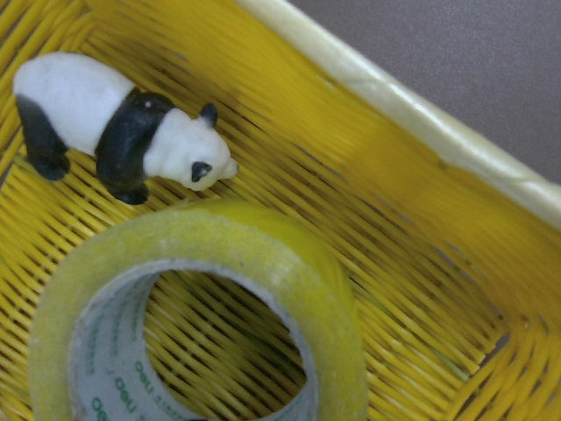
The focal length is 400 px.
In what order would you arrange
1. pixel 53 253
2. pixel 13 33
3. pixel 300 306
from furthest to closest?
1. pixel 53 253
2. pixel 13 33
3. pixel 300 306

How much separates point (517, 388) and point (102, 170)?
0.17m

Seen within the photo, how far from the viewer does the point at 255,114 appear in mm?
164

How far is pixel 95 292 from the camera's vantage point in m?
0.12

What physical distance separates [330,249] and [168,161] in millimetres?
72

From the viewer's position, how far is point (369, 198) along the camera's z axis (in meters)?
0.16

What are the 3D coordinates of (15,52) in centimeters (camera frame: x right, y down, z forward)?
(-10.4, -6.2, 15.8)

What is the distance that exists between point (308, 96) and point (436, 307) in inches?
3.94

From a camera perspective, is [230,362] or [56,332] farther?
[230,362]

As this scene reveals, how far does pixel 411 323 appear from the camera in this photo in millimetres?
164

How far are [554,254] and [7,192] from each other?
209 millimetres

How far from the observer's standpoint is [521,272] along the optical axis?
133 millimetres

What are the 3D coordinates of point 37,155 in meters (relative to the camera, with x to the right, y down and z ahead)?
(-0.088, -0.019, 0.146)

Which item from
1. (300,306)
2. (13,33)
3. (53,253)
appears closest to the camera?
(300,306)

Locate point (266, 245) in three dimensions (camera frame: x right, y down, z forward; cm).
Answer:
(-0.4, 1.0, 11.7)

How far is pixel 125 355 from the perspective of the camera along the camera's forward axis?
16.4 cm

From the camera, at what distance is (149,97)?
0.446 feet

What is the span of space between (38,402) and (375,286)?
0.424 ft

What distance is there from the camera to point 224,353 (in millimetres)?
177

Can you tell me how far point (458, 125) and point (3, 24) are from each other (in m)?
0.16

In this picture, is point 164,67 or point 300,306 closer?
point 300,306

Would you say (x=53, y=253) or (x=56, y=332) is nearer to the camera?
(x=56, y=332)

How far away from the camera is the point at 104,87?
134 millimetres
